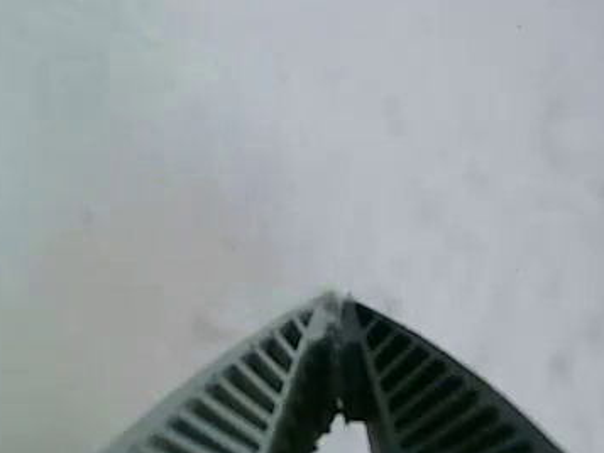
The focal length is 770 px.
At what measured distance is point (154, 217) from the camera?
0.19 meters

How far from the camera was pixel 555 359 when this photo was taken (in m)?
0.18

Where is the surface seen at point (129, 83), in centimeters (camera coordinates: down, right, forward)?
(-3.7, -4.5, 20.3)

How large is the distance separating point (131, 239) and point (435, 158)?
7.8 centimetres

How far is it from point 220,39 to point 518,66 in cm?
7.9

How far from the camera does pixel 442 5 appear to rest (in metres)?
0.20

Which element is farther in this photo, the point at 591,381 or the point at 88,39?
the point at 88,39

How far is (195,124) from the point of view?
0.20 metres

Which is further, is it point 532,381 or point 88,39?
point 88,39

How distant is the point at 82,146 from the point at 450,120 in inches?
3.70

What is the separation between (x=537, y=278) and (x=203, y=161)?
0.09 meters

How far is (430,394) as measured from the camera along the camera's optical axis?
0.336 feet

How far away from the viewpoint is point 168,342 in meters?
0.19

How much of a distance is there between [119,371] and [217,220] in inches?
1.63

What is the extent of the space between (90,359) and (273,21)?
0.315ft

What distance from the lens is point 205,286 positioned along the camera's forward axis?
0.619 ft

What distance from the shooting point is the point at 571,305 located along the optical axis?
0.18m

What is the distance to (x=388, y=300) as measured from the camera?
7.22 inches

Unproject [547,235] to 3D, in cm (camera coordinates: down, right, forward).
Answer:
(0.2, 5.9, 18.3)

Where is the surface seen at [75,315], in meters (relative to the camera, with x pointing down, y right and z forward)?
(0.021, -0.054, 0.191)
